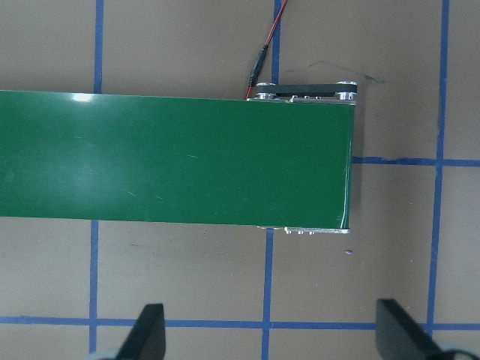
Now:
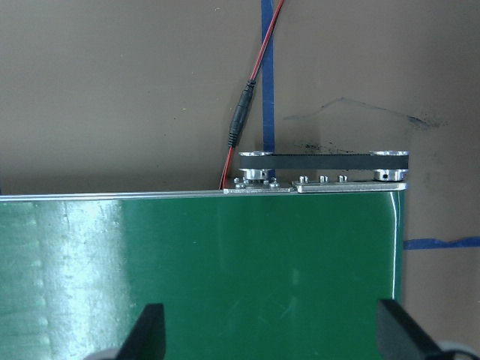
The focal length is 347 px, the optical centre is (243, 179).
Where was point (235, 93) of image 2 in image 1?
[254, 53]
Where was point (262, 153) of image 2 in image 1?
[270, 83]
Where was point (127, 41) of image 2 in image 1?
[190, 17]
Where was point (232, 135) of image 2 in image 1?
[251, 78]
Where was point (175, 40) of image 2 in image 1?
[220, 18]
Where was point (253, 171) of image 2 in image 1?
[264, 94]
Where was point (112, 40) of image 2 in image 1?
[181, 16]
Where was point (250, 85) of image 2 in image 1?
[264, 47]
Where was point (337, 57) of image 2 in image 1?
[320, 35]
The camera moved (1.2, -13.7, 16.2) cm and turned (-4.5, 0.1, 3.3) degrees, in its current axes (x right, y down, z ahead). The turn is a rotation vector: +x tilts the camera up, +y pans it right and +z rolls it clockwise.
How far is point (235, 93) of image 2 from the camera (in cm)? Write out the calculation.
In image 1: (254, 53)
Lens distortion: small
Corrected for the turn = (254, 53) rotated by (4.5, -0.1, -3.3) degrees = (245, 21)
Parallax in y = 21 − 93 = -72 px
Pixels from centre = 21 − 179 = -158 px
Depth = (focal length × move down − pixels from centre × move ahead) / parallax = (347 × (-13.7) − (-158) × 16.2) / (-72) = (-4753.9 − (-2559.6)) / (-72) = -2194.3 / (-72) = 30.5 cm
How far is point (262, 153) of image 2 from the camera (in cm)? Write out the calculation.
In image 1: (270, 83)
Lens distortion: small
Corrected for the turn = (270, 83) rotated by (4.5, -0.1, -3.3) degrees = (264, 52)
Parallax in y = 52 − 153 = -101 px
Pixels from centre = 52 − 179 = -127 px
Depth = (focal length × move down − pixels from centre × move ahead) / parallax = (347 × (-13.7) − (-127) × 16.2) / (-101) = (-4753.9 − (-2057.4)) / (-101) = -2696.5 / (-101) = 26.7 cm
